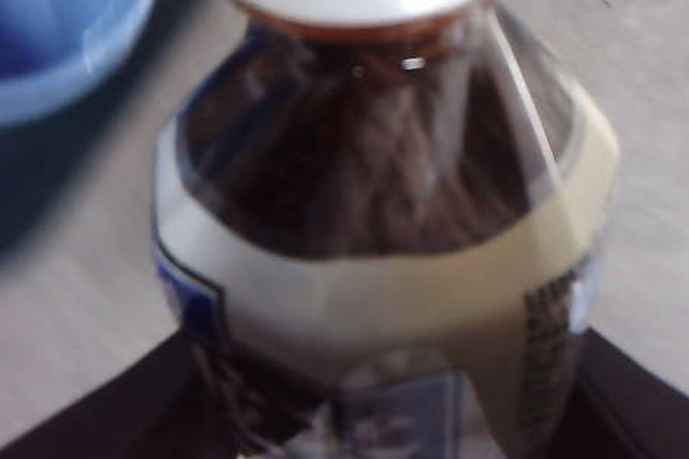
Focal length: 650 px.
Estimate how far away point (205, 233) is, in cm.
6.9
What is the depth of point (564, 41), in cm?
39.2
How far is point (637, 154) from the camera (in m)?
0.422
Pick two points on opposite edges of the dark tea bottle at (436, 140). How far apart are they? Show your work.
Actual span ≈ 21.6 cm
Endpoints: (160, 140), (614, 140)
Span in pixels = 614 - 160 = 454 px
